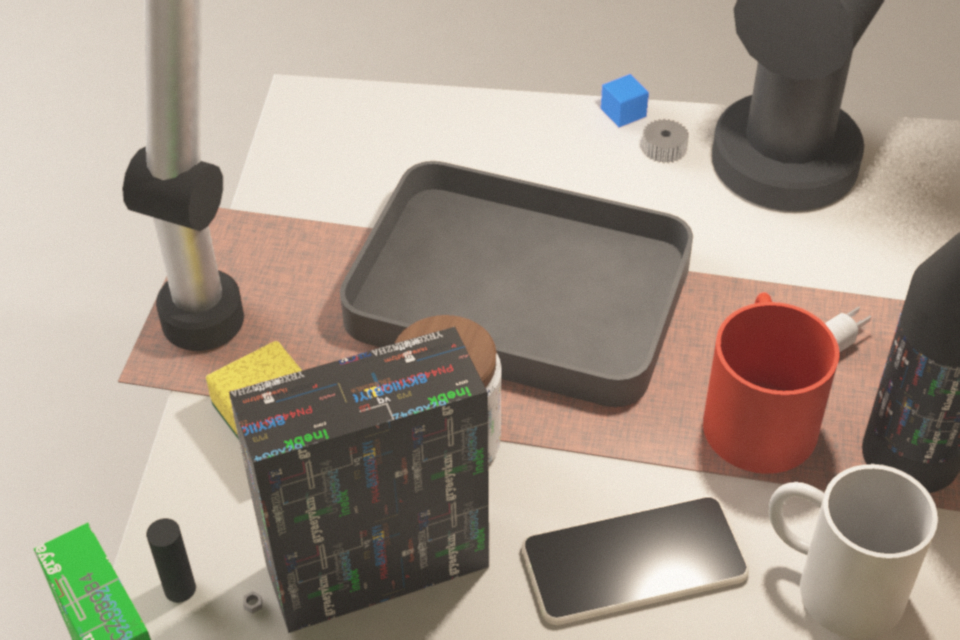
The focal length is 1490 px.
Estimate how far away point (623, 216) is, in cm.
130.9
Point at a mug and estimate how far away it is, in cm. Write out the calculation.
Pixel: (850, 572)
Edge pixels: (804, 567), (933, 534)
Size in the image = √((933 − 804)² + (567 − 534)²) = 133 px
Real size ≈ 9.4 cm
Depth = focal length × real size ÷ size in the image = 1490 × 9.4 ÷ 133 = 105.3 cm
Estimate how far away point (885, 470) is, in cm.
102.6
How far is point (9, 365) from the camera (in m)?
2.252
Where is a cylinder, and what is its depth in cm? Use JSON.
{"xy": [171, 560], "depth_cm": 104.2}
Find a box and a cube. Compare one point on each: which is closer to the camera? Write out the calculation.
Box: pixel (368, 475), depth ≈ 96.3 cm
Cube: pixel (624, 100), depth ≈ 140.1 cm
Compare the depths: 96.3 < 140.1
Closer: box
